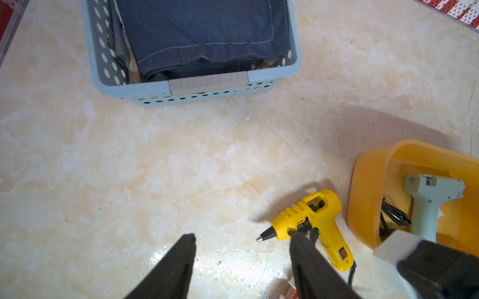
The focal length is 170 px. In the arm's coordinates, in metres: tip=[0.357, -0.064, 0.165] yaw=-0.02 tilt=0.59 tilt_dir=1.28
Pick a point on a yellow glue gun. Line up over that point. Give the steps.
Yellow glue gun: at (311, 215)
Where the gripper would land: (223, 195)
Offset right in the picture ≈ 0.123 m
Offset up in the picture ≈ -0.026 m
Picture right, in the arm's axes = (cos(yaw), sin(yaw)) = (cos(-0.02), sin(-0.02)) = (1.000, -0.020)
Picture up, in the arm's axes = (-sin(yaw), cos(yaw)) = (0.020, 1.000)
Move = offset right * picture right + offset up * picture up = 0.123 * (1.000, -0.020) + (-0.026) * (0.020, 1.000) = (0.122, -0.028) m
Target = tip + move = (0.357, -0.064) + (0.122, -0.028) = (0.479, -0.092) m
Length of the move = sqrt(0.122^2 + (-0.028)^2) = 0.125 m
Lined up before moving (within 0.02 m)? 0.125 >= 0.02, so no
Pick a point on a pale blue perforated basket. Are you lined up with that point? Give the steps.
Pale blue perforated basket: at (195, 88)
Where the gripper would land: (223, 195)
Offset right in the picture ≈ -0.034 m
Offset up in the picture ≈ 0.112 m
Picture right, in the arm's axes = (cos(yaw), sin(yaw)) = (cos(-0.02), sin(-0.02)) = (1.000, -0.020)
Picture up, in the arm's axes = (-sin(yaw), cos(yaw)) = (0.020, 1.000)
Move = offset right * picture right + offset up * picture up = -0.034 * (1.000, -0.020) + 0.112 * (0.020, 1.000) = (-0.032, 0.113) m
Target = tip + move = (0.357, -0.064) + (-0.032, 0.113) = (0.325, 0.049) m
Length of the move = sqrt((-0.032)^2 + 0.113^2) = 0.117 m
Lined up (within 0.02 m)? 0.117 >= 0.02, so no
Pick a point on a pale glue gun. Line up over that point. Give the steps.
Pale glue gun: at (431, 190)
Where the gripper would land: (223, 195)
Offset right in the picture ≈ 0.327 m
Offset up in the picture ≈ 0.002 m
Picture right, in the arm's axes = (cos(yaw), sin(yaw)) = (cos(-0.02), sin(-0.02)) = (1.000, -0.020)
Picture up, in the arm's axes = (-sin(yaw), cos(yaw)) = (0.020, 1.000)
Move = offset right * picture right + offset up * picture up = 0.327 * (1.000, -0.020) + 0.002 * (0.020, 1.000) = (0.327, -0.005) m
Target = tip + move = (0.357, -0.064) + (0.327, -0.005) = (0.684, -0.069) m
Length of the move = sqrt(0.327^2 + (-0.005)^2) = 0.327 m
Lined up before moving (within 0.02 m)? 0.327 >= 0.02, so no
